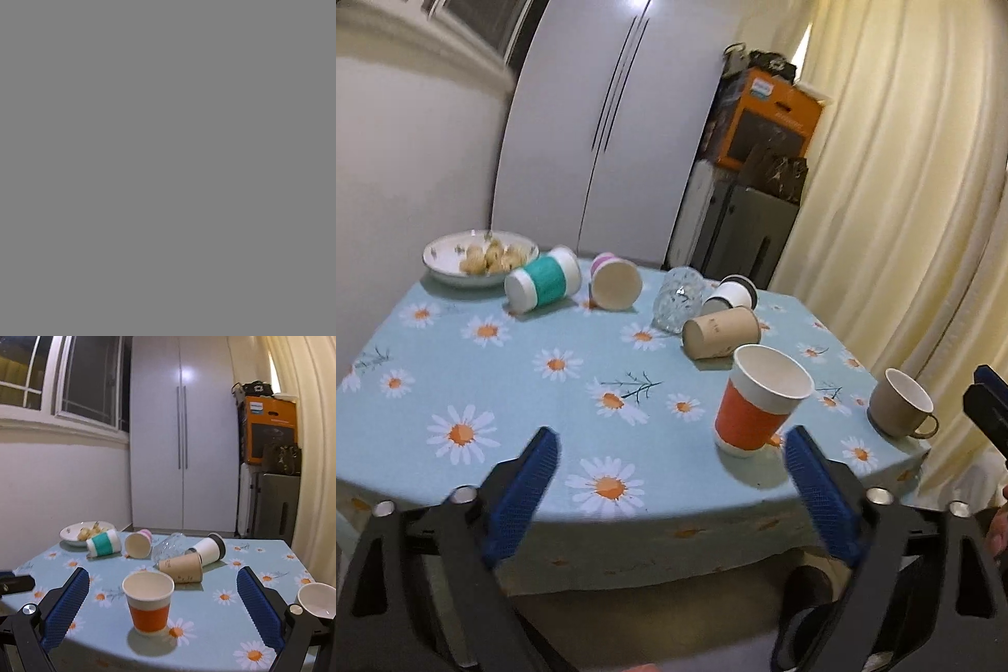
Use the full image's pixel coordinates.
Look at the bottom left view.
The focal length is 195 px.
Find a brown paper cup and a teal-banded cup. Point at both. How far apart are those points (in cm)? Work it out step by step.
Brown paper cup: at (181, 567), depth ~ 39.6 cm
Teal-banded cup: at (104, 545), depth ~ 52.9 cm
Offset across the image ~ 20.5 cm
Depth offset = 52.9 - 39.6 = 13.3 cm
Total distance = sqrt(offset across the image**2 + depth offset**2) = sqrt(20.5**2 + 13.3**2) = 24.4 cm
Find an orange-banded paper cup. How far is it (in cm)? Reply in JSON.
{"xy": [149, 602], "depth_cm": 23.8}
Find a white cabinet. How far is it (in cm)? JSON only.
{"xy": [183, 434], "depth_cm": 163.1}
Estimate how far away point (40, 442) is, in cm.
77.4
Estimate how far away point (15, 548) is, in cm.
67.8
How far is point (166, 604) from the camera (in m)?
0.25
